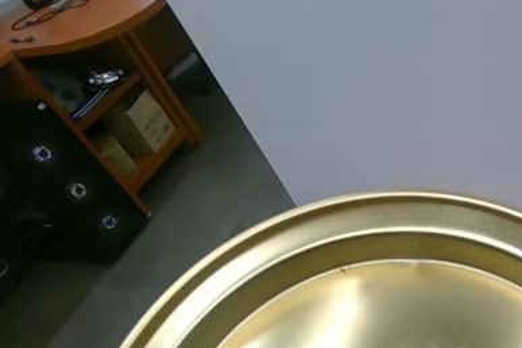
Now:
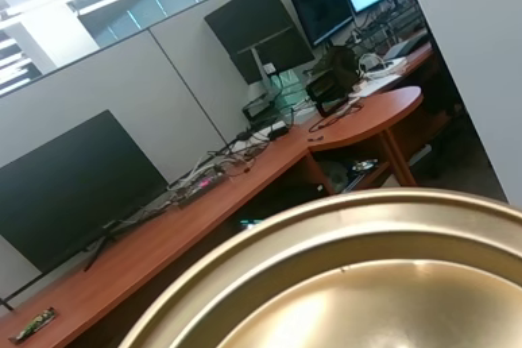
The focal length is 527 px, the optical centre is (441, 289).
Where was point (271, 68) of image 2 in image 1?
out of view
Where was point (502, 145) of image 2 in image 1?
[235, 71]
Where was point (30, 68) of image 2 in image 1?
out of view
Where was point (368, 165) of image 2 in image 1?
[112, 77]
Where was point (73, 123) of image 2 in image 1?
out of view
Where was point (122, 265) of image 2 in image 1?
out of view
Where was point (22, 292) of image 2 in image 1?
out of view
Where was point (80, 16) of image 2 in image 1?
out of view
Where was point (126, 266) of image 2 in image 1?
out of view
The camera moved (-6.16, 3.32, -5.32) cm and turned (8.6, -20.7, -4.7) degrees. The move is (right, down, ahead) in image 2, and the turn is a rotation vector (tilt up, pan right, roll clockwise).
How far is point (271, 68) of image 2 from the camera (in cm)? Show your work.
In image 1: out of view, so can't triangulate
Estimated depth ≈ 237.6 cm
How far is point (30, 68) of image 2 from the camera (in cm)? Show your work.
In image 1: out of view, so can't triangulate
Estimated depth ≈ 217.6 cm
